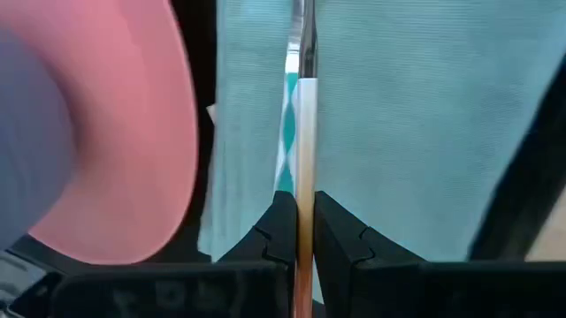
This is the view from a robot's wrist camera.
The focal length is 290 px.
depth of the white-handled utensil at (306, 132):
93 millimeters
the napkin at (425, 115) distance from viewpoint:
108 millimeters
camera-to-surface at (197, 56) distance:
133 millimeters
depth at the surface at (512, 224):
107 millimeters
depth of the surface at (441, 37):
97 millimeters
